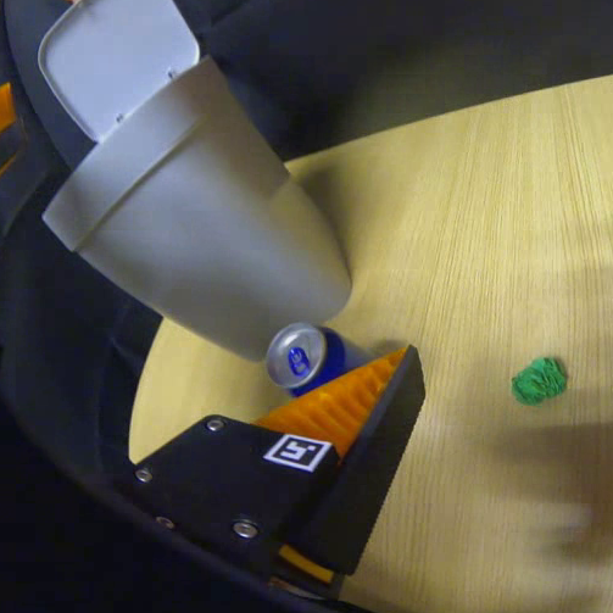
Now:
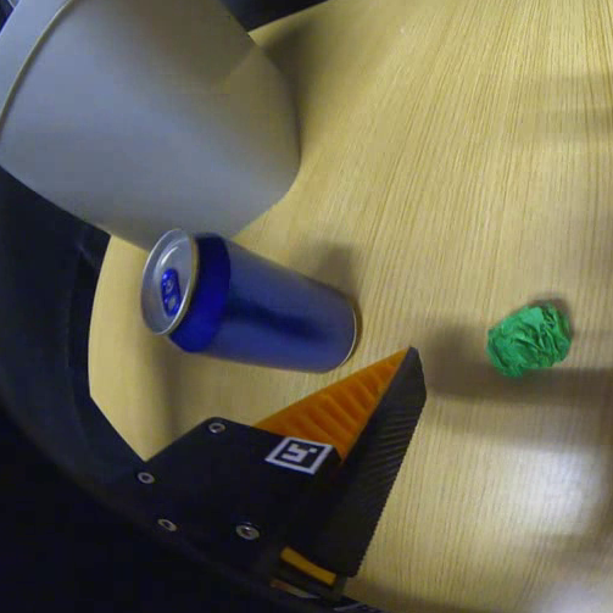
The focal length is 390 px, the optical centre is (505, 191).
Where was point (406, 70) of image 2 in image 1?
[428, 209]
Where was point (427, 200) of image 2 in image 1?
[459, 306]
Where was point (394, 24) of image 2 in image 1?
[411, 172]
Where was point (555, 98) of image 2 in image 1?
[541, 226]
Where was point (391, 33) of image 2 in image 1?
[410, 180]
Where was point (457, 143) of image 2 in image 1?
[476, 264]
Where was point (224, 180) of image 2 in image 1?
[295, 296]
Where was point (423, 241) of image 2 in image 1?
[460, 335]
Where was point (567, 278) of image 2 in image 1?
[564, 348]
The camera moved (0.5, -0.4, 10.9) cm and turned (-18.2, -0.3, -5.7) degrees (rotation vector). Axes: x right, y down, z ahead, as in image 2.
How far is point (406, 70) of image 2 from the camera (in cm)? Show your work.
Same point in image 1: (428, 209)
Lens distortion: too large to triangulate
Depth ≈ 31.9 cm
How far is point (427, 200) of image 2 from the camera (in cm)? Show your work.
Same point in image 1: (459, 306)
Lens distortion: too large to triangulate
Depth ≈ 25.3 cm
